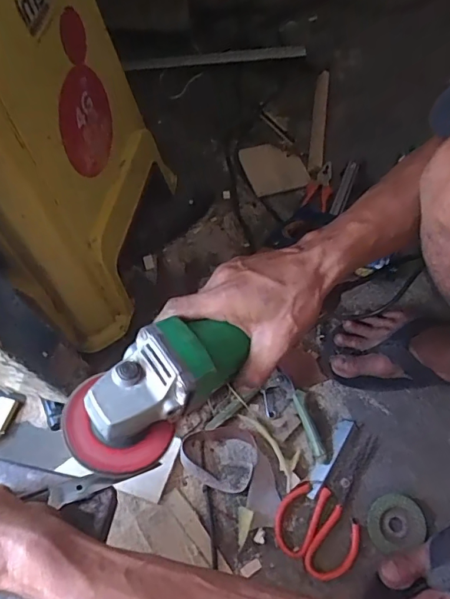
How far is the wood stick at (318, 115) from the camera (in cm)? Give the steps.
Opposite edges: (324, 70), (314, 172)
True size parallel to the image plane ≈ 20.0 cm
Apparent size = sqrt((324 - 314)^2 + (172 - 70)^2) = 102 px
Focal length ≈ 450 px
Depth = focal length * true size / apparent size = 450 * 20.0 / 102 = 88.2 cm
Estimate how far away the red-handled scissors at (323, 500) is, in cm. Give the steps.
Opposite edges: (366, 437), (343, 574)
True size parallel to the image plane ≈ 17.3 cm
Apparent size = sqrt((366 - 343)^2 + (574 - 437)^2) = 139 px
Depth = focal length * true size / apparent size = 450 * 17.3 / 139 = 56.0 cm
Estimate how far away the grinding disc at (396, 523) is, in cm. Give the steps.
Opposite edges: (392, 493), (392, 553)
True size parallel to the image plane ≈ 7.2 cm
Apparent size = 553 - 493 = 60 px
Depth = focal length * true size / apparent size = 450 * 7.2 / 60 = 54.0 cm
